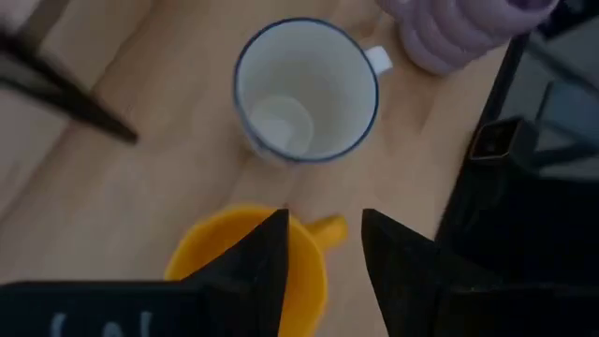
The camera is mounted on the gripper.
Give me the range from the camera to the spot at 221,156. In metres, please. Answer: 0.261 m
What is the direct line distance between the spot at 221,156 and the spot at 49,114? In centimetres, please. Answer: 13.2 cm
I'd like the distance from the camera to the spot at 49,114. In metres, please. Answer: 0.230 m
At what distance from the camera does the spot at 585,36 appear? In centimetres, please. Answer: 38.8 cm
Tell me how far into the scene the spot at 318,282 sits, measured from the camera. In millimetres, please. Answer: 177 mm
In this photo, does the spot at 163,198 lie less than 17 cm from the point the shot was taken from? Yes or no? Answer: no
